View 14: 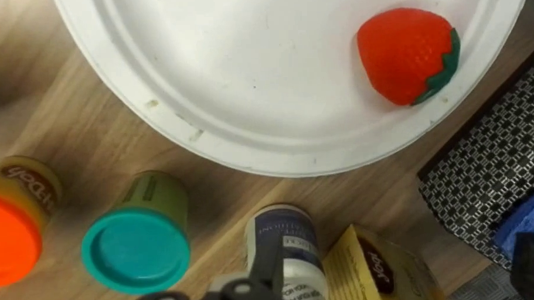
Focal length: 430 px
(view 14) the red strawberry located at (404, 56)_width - 0.047 m
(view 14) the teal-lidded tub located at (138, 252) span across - 0.063 m
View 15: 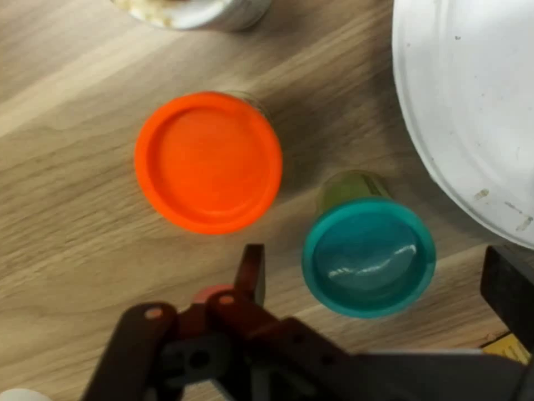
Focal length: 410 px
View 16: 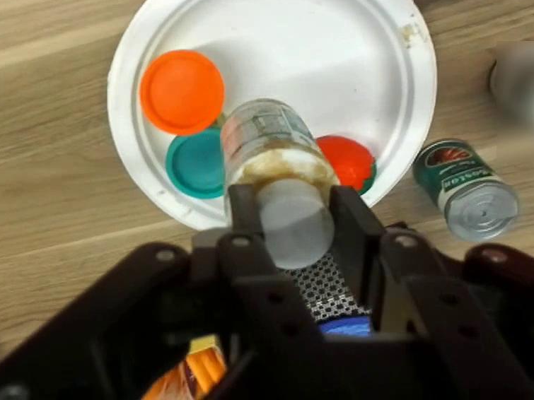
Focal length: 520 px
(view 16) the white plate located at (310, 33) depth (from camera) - 0.345 m
